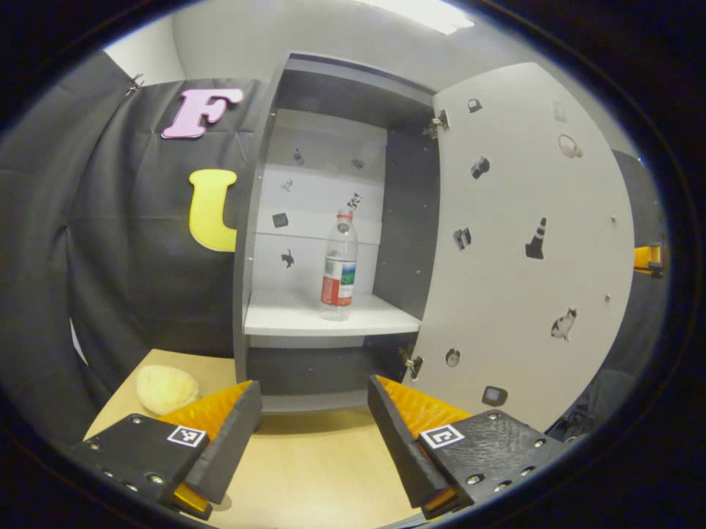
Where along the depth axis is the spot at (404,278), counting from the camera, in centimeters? 57.9 cm.
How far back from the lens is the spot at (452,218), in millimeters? 414 mm.
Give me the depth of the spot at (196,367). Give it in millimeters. 596 mm.
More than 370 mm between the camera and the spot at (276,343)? Yes.
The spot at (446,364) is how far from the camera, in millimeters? 379 mm.
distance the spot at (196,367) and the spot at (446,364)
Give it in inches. 30.0 in.
